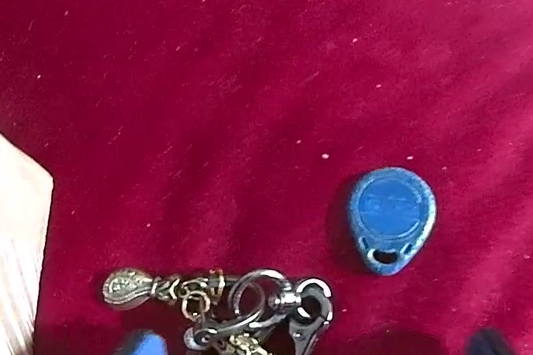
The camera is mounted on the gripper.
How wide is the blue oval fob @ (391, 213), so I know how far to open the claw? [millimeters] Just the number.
26

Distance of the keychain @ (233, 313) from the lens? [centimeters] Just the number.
11.9

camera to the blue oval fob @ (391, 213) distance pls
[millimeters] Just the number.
130

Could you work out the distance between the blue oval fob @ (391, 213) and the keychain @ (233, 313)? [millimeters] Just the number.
55

